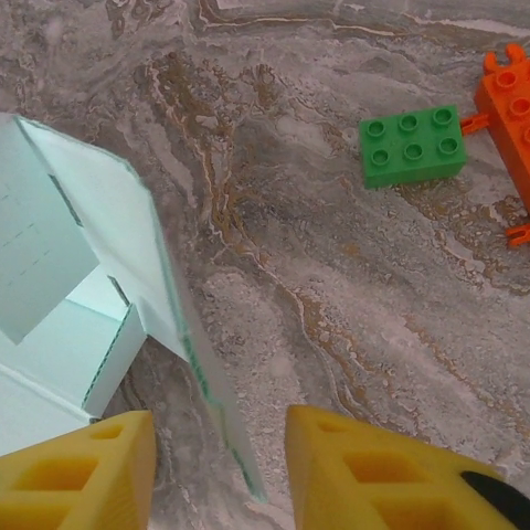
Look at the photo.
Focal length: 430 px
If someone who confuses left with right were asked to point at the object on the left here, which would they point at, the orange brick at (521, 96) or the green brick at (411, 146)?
the orange brick
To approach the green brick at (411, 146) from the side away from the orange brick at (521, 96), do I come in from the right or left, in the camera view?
left
